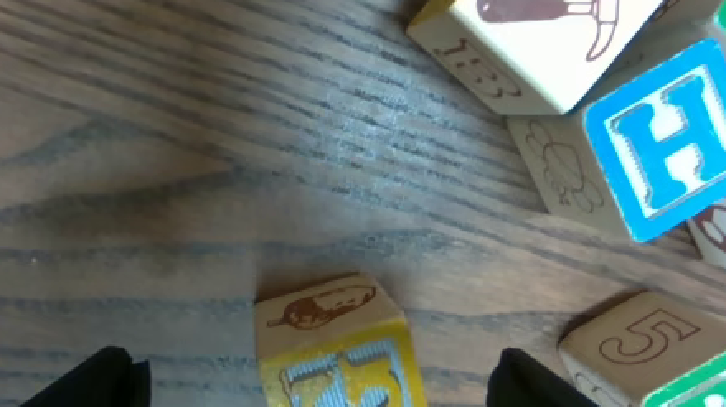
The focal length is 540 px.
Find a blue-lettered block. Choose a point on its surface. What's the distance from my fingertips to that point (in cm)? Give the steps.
Where the fingertips would meet: pixel (294, 380), depth: about 9.5 cm
Blue-lettered block: pixel (652, 150), depth: about 10.2 cm
Ahead = object depth - fingertip depth = 10.2 - 9.5 = 0.7 cm
Right of the fingertips: about 6.8 cm
Down from the fingertips: about -4.1 cm
Straight-line distance = sqrt(ahead^2 + right^2 + down^2) = sqrt(0.7^2 + 6.8^2 + (-4.1)^2) = 8.0 cm
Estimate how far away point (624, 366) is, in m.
0.120
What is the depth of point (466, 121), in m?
0.129
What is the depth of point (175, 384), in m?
0.131
